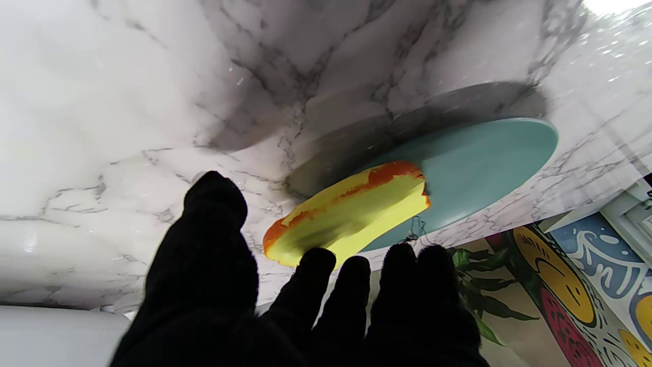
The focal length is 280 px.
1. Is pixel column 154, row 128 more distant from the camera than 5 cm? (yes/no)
yes
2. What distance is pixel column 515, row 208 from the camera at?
39.2 cm
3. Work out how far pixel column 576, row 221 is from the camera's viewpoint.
76.6 cm
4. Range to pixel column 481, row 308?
70.2 cm
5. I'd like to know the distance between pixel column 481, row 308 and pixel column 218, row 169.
78.7 cm
